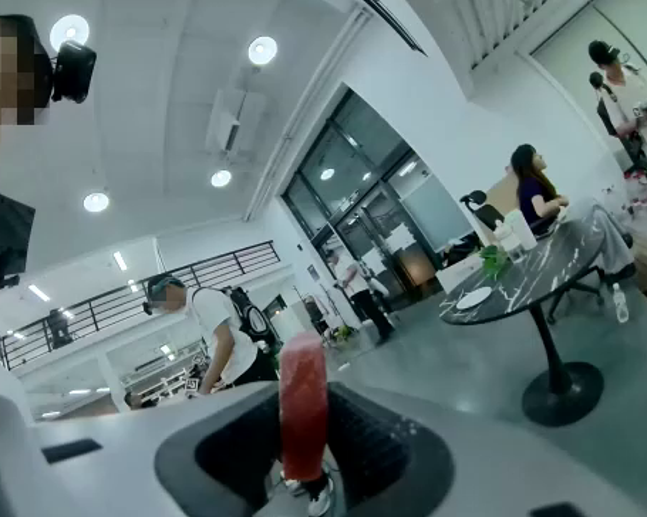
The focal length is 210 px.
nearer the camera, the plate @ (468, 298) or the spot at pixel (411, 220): The plate @ (468, 298).
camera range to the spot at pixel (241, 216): 718 cm.
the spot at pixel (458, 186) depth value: 311 cm.
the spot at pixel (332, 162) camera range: 512 cm.
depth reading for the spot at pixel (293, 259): 630 cm.
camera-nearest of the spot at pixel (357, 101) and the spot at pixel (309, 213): The spot at pixel (357, 101).
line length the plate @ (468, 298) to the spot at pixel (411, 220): 364 cm.
